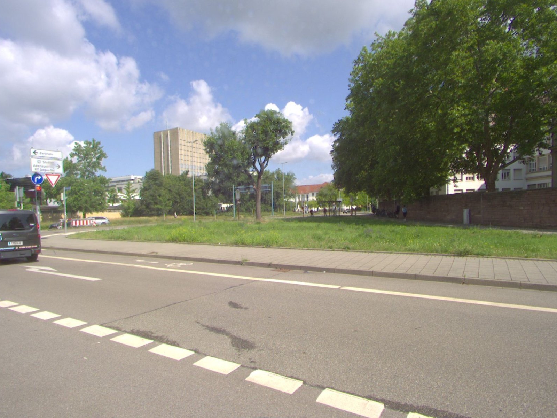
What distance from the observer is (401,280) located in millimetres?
8155

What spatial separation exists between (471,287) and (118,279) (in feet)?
26.3

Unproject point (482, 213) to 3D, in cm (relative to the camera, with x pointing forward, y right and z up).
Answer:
(2531, 1468, -30)

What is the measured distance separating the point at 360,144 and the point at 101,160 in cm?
4899

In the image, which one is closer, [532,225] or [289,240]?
[289,240]

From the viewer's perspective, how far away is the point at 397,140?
27866 millimetres

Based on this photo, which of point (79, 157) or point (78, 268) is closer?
point (78, 268)

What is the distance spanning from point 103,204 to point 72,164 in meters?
8.78

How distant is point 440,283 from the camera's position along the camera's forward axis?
7760 mm

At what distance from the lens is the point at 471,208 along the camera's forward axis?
1052 inches

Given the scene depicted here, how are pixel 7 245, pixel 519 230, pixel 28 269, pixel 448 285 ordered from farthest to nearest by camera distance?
pixel 519 230, pixel 7 245, pixel 28 269, pixel 448 285

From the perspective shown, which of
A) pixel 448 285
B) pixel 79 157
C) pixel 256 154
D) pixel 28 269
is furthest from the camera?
pixel 79 157

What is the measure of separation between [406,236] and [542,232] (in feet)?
20.7

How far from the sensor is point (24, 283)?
7.64 meters

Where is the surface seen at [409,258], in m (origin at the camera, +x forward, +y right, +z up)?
(10.38, 3.91, -1.42)

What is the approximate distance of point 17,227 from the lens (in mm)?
11070

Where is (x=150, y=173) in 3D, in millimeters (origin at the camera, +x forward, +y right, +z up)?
(76035, -28973, 7726)

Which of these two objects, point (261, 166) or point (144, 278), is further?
point (261, 166)

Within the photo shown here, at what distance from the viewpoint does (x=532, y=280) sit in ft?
24.1

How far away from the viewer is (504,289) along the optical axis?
711cm

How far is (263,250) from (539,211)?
17.4m

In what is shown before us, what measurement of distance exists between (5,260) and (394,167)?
26.7 metres

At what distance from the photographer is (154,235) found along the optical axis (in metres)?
18.2
